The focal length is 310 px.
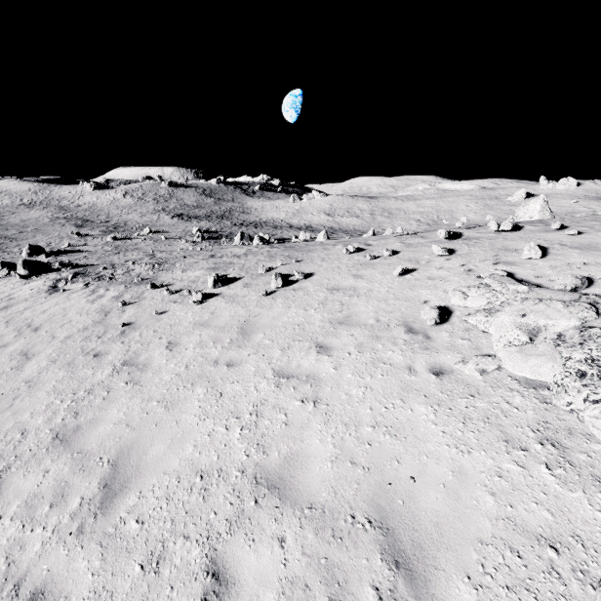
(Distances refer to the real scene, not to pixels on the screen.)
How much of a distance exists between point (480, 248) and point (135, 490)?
36.0ft

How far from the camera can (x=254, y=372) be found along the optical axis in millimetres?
6498

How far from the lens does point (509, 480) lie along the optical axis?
3.69m

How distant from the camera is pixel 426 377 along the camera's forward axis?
536 centimetres

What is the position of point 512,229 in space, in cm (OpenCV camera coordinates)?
(802, -268, 1179)

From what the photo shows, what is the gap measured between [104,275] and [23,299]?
389 centimetres

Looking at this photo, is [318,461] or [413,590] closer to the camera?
[413,590]

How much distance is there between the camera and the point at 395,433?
14.9 ft

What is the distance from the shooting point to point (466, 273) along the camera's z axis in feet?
28.5

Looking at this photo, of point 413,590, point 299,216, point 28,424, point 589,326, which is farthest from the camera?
point 299,216

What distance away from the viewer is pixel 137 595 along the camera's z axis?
3.41 m

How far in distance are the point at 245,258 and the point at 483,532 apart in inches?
597

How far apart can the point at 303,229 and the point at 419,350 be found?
52120 millimetres

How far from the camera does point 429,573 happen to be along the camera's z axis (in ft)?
10.2

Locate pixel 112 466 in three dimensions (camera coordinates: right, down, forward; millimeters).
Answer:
(-2980, 2634, 4979)

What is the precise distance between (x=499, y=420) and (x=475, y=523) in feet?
4.92

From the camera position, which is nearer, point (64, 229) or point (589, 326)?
point (589, 326)

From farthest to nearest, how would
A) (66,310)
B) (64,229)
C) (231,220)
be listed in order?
(231,220) > (64,229) > (66,310)

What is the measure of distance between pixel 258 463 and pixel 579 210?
69.6 meters

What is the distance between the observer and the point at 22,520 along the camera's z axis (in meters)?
4.39

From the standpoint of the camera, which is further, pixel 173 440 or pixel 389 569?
pixel 173 440

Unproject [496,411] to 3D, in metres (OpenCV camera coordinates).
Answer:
(2.81, 1.58, 4.51)

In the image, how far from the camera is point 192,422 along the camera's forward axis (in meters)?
5.57
